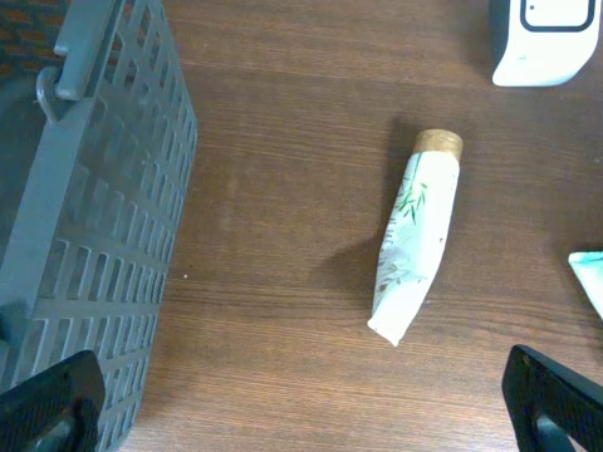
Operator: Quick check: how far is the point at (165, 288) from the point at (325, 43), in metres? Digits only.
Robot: 0.333
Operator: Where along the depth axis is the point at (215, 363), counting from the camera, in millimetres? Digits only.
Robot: 403
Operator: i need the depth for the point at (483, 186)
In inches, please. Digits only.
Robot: 17.3
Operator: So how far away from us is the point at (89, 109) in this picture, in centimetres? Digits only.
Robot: 17.1
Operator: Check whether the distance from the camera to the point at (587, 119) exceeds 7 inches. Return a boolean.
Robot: true
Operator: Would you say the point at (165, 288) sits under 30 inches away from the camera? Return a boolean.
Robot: true
